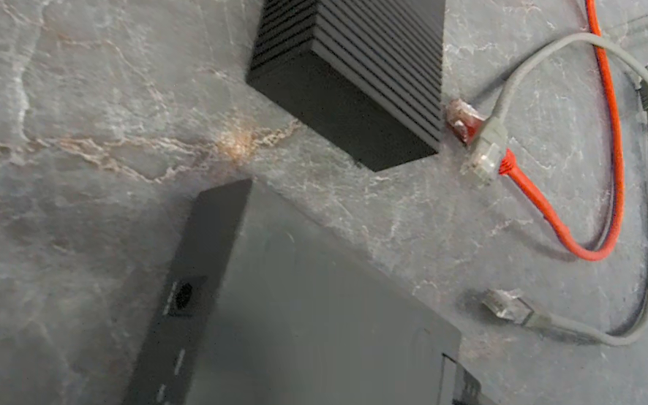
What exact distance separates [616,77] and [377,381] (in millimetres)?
438

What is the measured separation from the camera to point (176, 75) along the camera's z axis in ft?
0.443

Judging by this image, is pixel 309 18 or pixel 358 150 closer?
pixel 309 18

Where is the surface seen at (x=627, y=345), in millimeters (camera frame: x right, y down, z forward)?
(188, 85, 364)

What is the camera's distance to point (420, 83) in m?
0.180

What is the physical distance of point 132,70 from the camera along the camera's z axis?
0.124 metres

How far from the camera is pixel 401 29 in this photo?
6.90 inches

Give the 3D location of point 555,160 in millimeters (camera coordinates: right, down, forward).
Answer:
(140, -25, 345)

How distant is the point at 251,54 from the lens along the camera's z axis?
158 millimetres

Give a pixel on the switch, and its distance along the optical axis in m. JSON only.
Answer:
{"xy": [276, 368], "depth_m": 0.116}

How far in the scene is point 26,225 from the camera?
9.9cm

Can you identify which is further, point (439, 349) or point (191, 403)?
point (439, 349)

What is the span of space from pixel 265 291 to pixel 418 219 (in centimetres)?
11.4

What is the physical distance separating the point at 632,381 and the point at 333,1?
359mm

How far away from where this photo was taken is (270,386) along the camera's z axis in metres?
0.114

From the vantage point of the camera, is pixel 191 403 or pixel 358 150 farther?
pixel 358 150

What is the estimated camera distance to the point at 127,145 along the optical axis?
0.121 metres

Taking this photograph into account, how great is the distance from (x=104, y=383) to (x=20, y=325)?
2.4 cm
